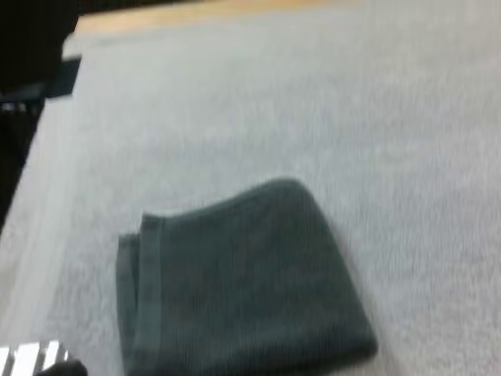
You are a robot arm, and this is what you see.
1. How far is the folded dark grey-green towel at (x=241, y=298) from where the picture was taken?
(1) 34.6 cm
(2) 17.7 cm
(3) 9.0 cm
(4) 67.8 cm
1
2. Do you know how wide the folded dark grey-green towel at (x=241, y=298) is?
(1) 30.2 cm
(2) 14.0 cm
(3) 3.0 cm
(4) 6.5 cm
2
